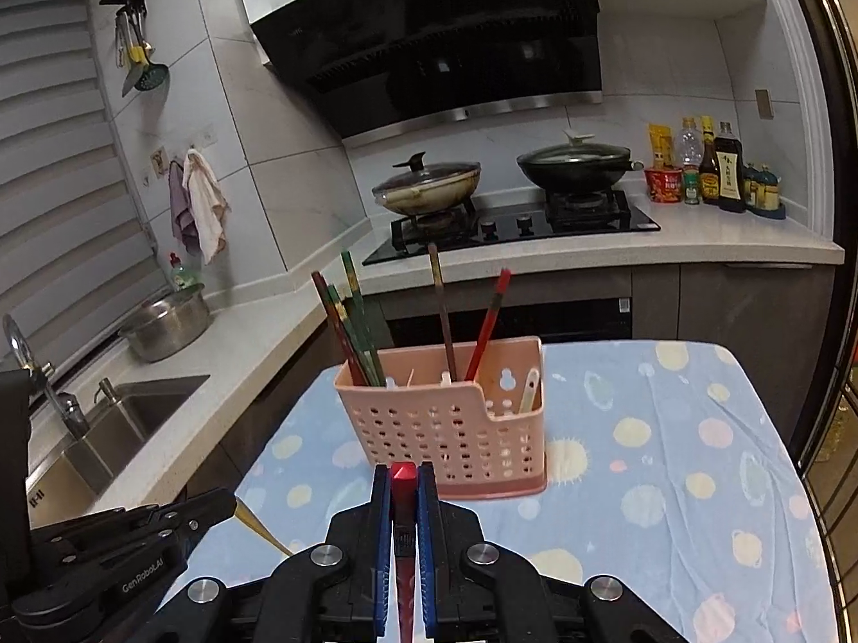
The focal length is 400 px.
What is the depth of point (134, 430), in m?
0.794
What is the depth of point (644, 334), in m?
0.802
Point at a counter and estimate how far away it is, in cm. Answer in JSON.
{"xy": [724, 248], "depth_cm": 60.9}
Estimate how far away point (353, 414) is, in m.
0.371
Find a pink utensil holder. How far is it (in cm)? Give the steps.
Position in the image: (442, 436)
Opposite edges: (354, 430), (544, 415)
Size in the image = √((544 − 354)² + (430 − 415)²) = 191 px
Actual size ≈ 17.7 cm
Distance = focal length × actual size ÷ size in the image = 400 × 17.7 ÷ 191 = 37.1 cm
